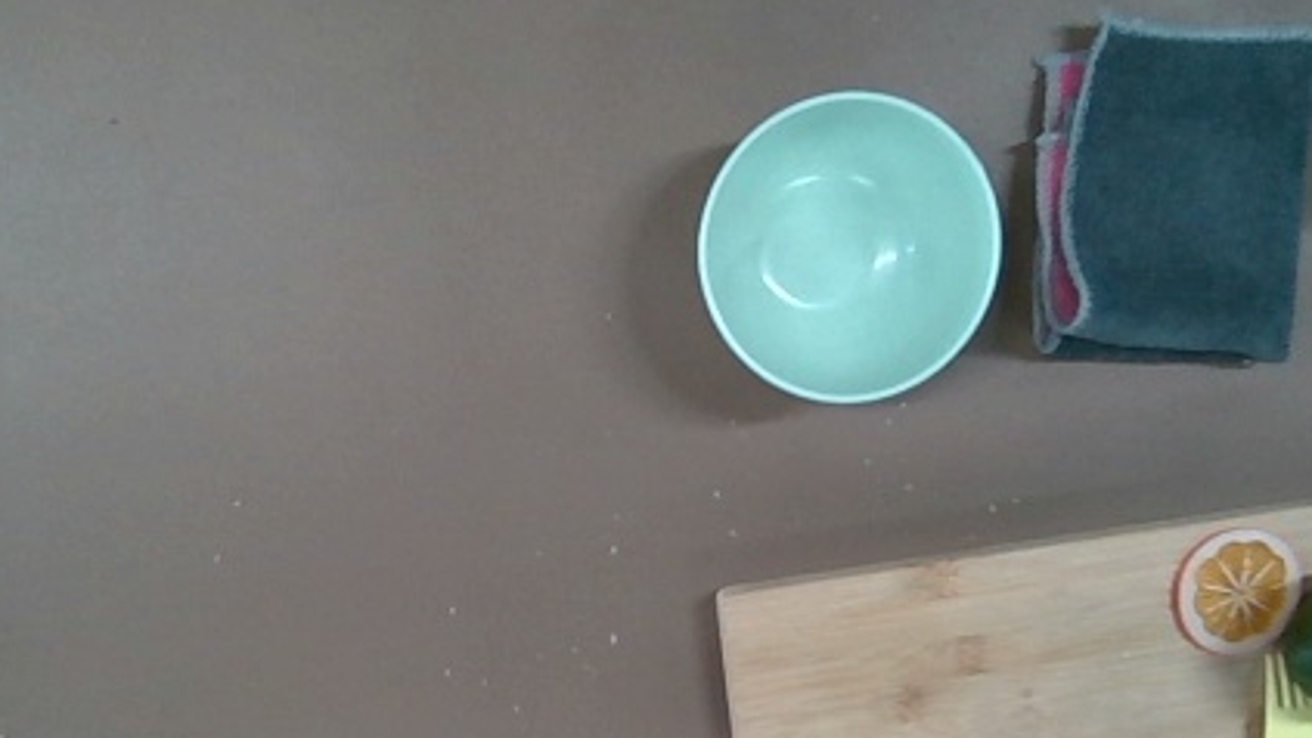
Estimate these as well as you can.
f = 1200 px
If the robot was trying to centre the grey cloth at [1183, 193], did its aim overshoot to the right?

No.

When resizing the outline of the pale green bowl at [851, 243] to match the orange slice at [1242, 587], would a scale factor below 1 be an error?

No.

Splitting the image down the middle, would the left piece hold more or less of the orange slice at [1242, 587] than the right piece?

Less.

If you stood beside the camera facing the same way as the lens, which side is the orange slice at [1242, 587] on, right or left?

Right.

